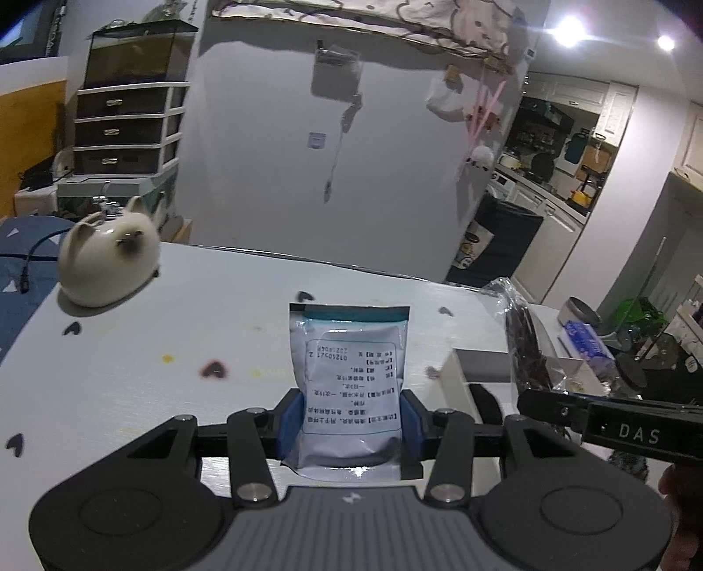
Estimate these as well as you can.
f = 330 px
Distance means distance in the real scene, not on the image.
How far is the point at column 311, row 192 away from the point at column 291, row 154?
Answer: The distance is about 158 mm.
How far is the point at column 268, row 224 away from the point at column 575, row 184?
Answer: The distance is about 2580 mm.
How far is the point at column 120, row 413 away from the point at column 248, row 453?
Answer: The distance is about 296 mm.
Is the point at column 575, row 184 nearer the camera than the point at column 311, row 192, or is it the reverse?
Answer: The point at column 311, row 192 sits closer.
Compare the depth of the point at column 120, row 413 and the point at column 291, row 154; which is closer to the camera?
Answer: The point at column 120, row 413 sits closer.
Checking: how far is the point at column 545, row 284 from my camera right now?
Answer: 2044 mm.
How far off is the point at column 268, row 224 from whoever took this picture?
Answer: Roughly 1157 mm.
